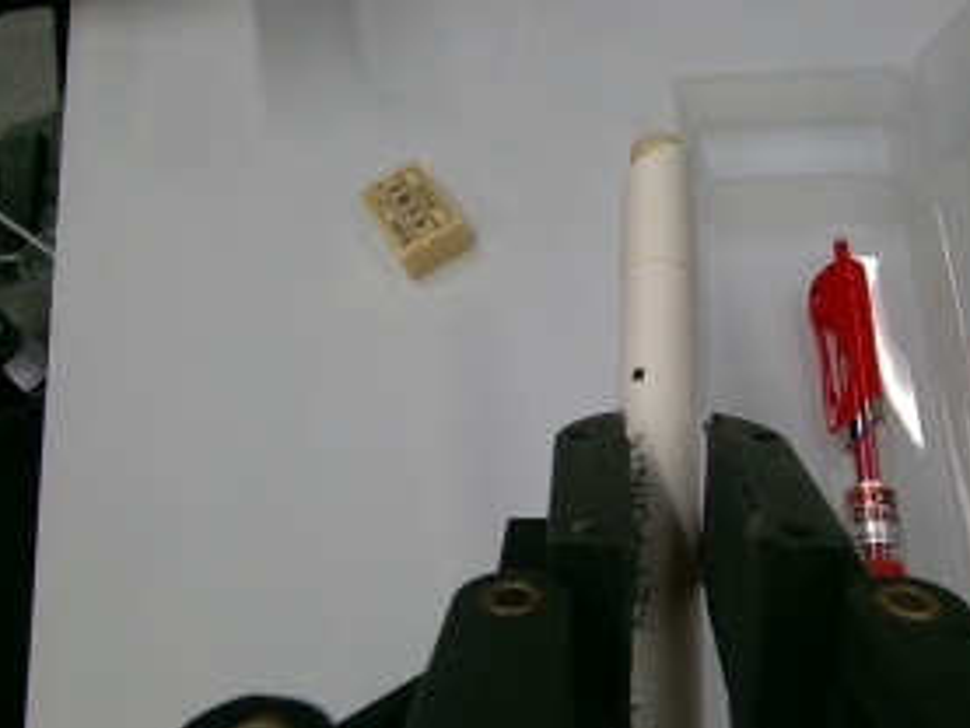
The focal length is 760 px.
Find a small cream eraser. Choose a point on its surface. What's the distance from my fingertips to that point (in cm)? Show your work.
Where the fingertips would meet: pixel (647, 464), depth ≈ 11.2 cm
Small cream eraser: pixel (411, 208), depth ≈ 23.3 cm
Ahead = object depth - fingertip depth = 23.3 - 11.2 = 12.1 cm
Right of the fingertips ≈ -6.3 cm
Down from the fingertips ≈ -7.1 cm
Total distance = √(ahead² + right² + down²) = √(12.1² + (-6.3)² + (-7.1)²) = 15.4 cm
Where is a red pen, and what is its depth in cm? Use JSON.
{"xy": [838, 288], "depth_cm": 20.8}
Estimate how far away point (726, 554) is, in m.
0.08
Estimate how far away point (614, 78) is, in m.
0.27
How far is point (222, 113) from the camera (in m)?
0.28
